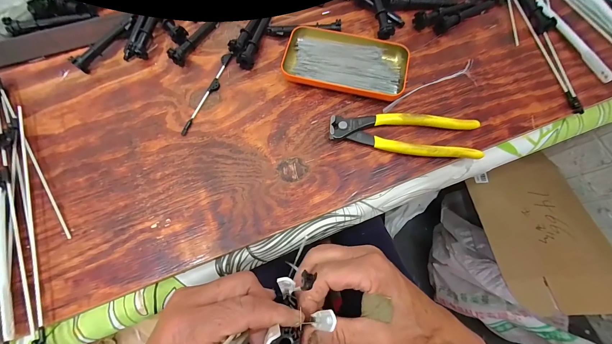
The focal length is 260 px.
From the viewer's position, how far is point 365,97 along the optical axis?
0.318m

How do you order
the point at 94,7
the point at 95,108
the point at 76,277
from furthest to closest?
1. the point at 94,7
2. the point at 95,108
3. the point at 76,277

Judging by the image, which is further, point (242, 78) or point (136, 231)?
point (242, 78)

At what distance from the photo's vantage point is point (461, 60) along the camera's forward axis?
33.7 centimetres

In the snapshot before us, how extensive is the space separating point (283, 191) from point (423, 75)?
0.743ft

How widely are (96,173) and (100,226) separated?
0.060m

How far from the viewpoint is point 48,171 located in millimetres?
286

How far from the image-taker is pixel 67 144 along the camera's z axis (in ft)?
0.981

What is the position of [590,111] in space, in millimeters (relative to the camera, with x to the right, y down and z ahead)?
(368, -78, 340)

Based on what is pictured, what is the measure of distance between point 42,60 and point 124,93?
126mm

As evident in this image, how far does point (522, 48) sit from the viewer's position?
34.6 cm

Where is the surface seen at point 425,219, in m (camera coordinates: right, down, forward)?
(0.477, 0.190, 1.049)

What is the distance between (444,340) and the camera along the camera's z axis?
21.4 centimetres

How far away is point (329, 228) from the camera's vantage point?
0.953 feet

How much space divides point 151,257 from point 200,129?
14.4 centimetres

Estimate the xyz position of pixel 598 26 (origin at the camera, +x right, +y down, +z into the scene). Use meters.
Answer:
(0.400, -0.199, 0.359)

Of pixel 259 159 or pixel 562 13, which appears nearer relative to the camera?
pixel 259 159

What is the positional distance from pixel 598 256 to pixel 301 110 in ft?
3.049

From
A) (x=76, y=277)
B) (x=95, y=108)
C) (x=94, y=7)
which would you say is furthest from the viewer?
(x=94, y=7)

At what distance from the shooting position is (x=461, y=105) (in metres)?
0.318

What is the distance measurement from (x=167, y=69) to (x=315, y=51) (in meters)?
0.188

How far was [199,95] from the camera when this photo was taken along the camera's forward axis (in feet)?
1.039
